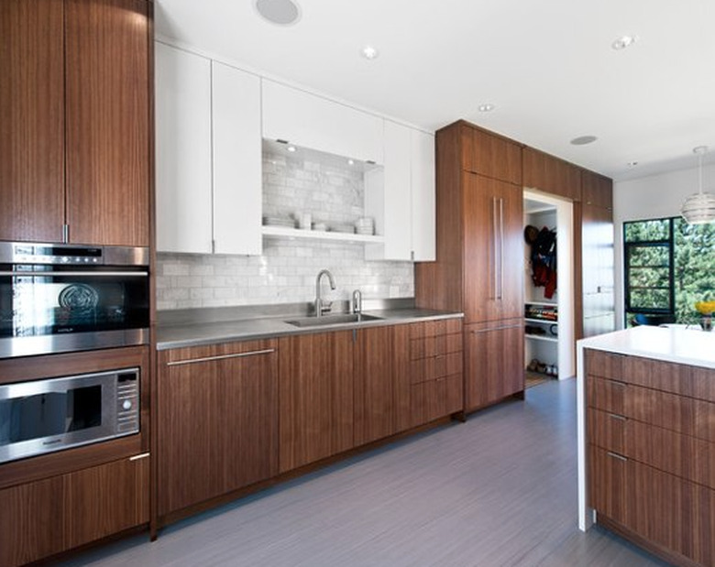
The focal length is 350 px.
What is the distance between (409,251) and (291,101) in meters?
1.53

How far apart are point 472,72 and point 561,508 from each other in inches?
108

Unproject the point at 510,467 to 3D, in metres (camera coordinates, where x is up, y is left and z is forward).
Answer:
(-1.27, -1.05, 2.39)

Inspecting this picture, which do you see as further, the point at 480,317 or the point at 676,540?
the point at 480,317

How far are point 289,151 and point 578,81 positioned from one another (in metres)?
2.14

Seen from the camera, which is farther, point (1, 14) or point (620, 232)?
point (620, 232)

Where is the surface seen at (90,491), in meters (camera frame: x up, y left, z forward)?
(-0.94, 1.21, 1.57)

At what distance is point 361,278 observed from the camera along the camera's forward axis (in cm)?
323

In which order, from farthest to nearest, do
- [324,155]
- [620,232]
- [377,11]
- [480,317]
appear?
[620,232] > [480,317] > [324,155] > [377,11]

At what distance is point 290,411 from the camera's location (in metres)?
2.17

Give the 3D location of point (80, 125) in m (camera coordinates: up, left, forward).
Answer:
(0.71, 1.24, 1.56)

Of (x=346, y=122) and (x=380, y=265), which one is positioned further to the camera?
(x=380, y=265)

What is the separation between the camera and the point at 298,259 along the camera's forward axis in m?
2.88

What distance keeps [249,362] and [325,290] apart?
1142 mm

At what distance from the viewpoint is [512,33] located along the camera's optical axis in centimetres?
196

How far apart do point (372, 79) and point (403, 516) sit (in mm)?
2763

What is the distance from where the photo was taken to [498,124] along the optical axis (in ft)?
10.4

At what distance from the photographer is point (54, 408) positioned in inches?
60.1

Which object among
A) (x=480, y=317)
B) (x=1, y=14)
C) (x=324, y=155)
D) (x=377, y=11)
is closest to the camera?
(x=1, y=14)

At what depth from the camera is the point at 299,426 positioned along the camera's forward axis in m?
2.21

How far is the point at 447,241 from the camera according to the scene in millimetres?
3207

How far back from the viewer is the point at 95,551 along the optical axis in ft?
5.48

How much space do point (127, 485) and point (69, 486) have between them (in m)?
0.23
